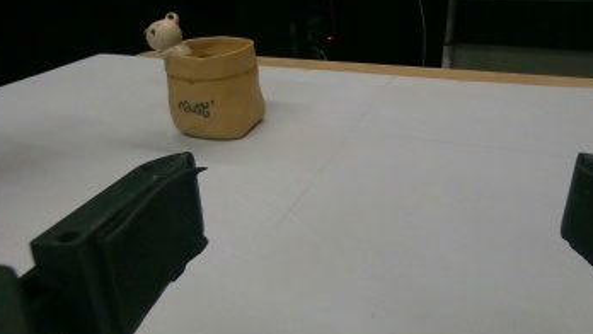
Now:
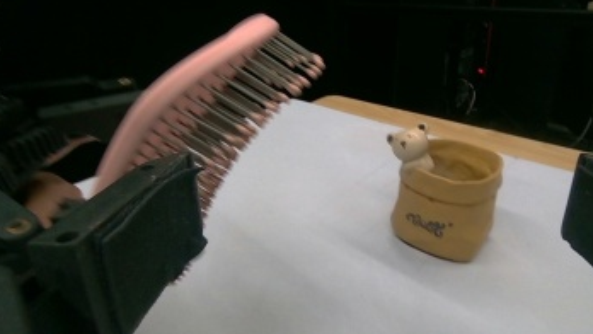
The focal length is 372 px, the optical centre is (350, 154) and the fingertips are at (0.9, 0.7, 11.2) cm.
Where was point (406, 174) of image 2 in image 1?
[167, 65]
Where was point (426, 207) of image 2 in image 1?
[189, 90]
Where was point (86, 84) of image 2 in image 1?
out of view
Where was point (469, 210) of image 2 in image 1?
[224, 84]
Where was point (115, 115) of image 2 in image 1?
out of view
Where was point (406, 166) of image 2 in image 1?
[163, 55]
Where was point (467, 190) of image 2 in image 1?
[216, 63]
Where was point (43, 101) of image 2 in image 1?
out of view
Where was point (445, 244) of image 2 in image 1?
[215, 123]
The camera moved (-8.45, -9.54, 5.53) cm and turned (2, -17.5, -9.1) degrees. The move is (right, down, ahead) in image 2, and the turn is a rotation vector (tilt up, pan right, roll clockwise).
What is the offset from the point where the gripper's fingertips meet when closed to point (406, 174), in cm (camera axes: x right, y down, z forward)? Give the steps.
Match in image 1: (167, 65)
Lens distortion: small
Corrected for the turn = (167, 65) rotated by (-2, 17.5, 9.1) degrees = (307, 69)
Parallax in y = 69 − 174 = -105 px
Pixels from centre = 69 − 154 = -85 px
Depth = (focal length × move down − pixels from centre × move ahead) ÷ parallax = (372 × (-9.54) − (-85) × 5.53) ÷ (-105) = (-3548.88 − (-470.05)) ÷ (-105) = -3078.83 ÷ (-105) = 29.3 cm
Right of the camera = (x − centre x) × depth ÷ focal length = (406 − 350) × 29.3 ÷ 372 = 4.4 cm
Down from the camera = (y − centre y) × depth ÷ focal length = (174 − 154) × 29.3 ÷ 372 = 1.6 cm
Offset = (right, down, depth) − fingertips = (4.4, 1.6, 29.3) − (0.9, 0.7, 11.2) = (3.5, 0.9, 18.1) cm
Between the fingers? no
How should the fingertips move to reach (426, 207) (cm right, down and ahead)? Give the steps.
Match in image 1: (189, 90)
Lens distortion: small
Corrected for the turn = (189, 90) rotated by (-2, 17.5, 9.1) degrees = (322, 93)
Parallax in y = 93 − 207 = -114 px
Pixels from centre = 93 − 154 = -61 px
Depth = (focal length × move down − pixels from centre × move ahead) ÷ parallax = (372 × (-9.54) − (-61) × 5.53) ÷ (-114) = (-3548.88 − (-337.33)) ÷ (-114) = -3211.55 ÷ (-114) = 28.2 cm
Right of the camera = (x − centre x) × depth ÷ focal length = (426 − 350) × 28.2 ÷ 372 = 5.8 cm
Down from the camera = (y − centre y) × depth ÷ focal length = (207 − 154) × 28.2 ÷ 372 = 4.0 cm
Offset = (right, down, depth) − fingertips = (5.8, 4.0, 28.2) − (0.9, 0.7, 11.2) = (4.9, 3.3, 17.0) cm
Between the fingers? no
